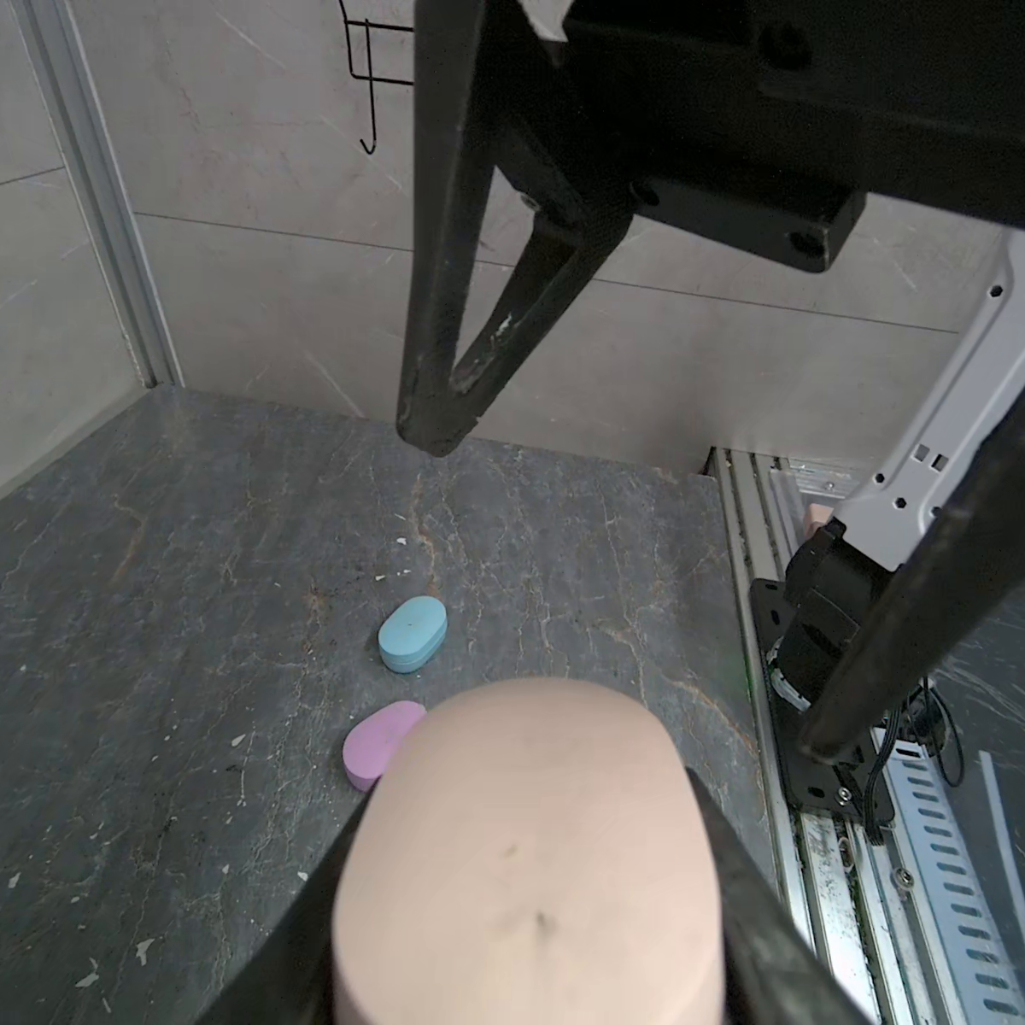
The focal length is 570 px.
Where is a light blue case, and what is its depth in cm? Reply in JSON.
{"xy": [415, 628], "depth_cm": 44.6}
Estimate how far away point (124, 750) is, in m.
0.38
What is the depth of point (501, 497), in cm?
61.7
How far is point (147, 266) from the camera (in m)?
0.69
